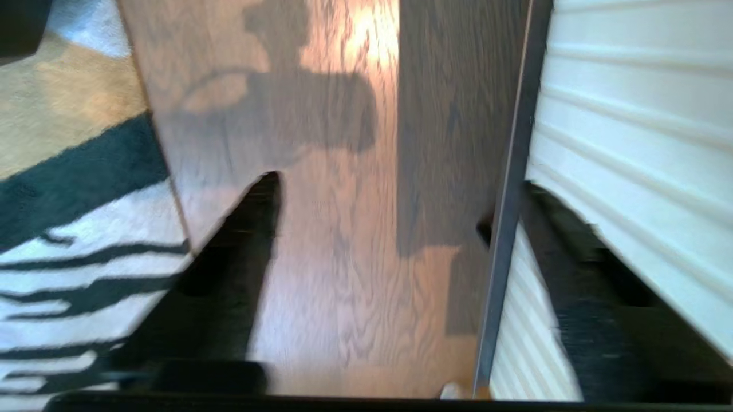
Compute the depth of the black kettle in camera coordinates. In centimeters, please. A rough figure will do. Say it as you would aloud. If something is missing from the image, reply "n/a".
n/a
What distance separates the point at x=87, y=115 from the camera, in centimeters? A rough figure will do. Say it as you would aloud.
forty-six centimetres
